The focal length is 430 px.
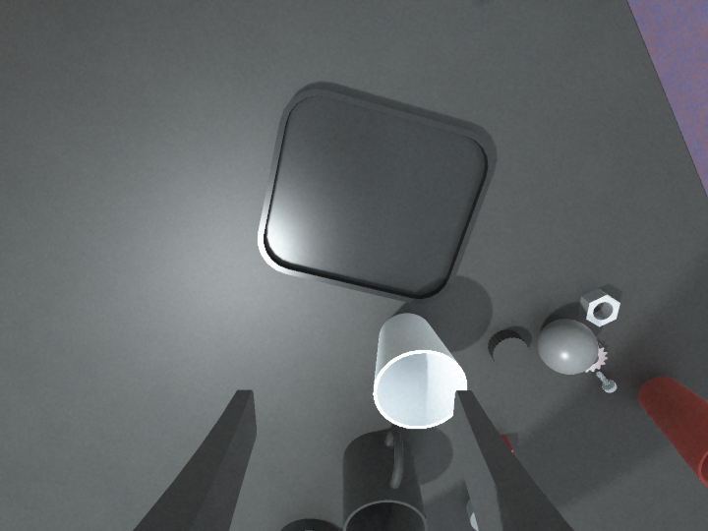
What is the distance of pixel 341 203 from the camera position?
415 millimetres

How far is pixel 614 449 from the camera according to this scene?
1.749 ft

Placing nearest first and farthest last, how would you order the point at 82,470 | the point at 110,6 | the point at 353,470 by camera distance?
the point at 110,6 → the point at 353,470 → the point at 82,470

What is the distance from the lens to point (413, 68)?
37.8 cm

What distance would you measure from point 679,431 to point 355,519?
0.352 metres

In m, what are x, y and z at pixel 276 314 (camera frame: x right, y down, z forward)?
(-0.082, 0.052, 0.458)

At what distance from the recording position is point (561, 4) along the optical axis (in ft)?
1.193

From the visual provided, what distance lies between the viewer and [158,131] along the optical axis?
39.1cm

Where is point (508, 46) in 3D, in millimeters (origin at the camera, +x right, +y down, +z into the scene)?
(135, -190, 374)

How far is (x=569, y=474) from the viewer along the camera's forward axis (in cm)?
54.5

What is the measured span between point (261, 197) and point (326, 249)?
0.081 meters

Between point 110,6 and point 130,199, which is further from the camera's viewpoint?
point 130,199

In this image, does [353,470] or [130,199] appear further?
[353,470]

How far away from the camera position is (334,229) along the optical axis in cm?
42.4

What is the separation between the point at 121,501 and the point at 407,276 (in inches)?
18.20

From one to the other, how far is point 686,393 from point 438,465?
0.936 ft

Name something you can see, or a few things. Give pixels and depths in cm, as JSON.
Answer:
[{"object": "ball", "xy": [567, 346], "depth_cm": 42.2}, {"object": "tray", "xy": [372, 197], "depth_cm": 41.4}, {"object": "cap", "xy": [507, 349], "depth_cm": 45.9}, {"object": "nut", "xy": [602, 314], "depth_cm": 45.8}, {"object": "cup", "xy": [415, 377], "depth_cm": 45.1}, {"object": "bolt", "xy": [607, 383], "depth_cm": 48.7}]

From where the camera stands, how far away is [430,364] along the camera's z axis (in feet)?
1.487
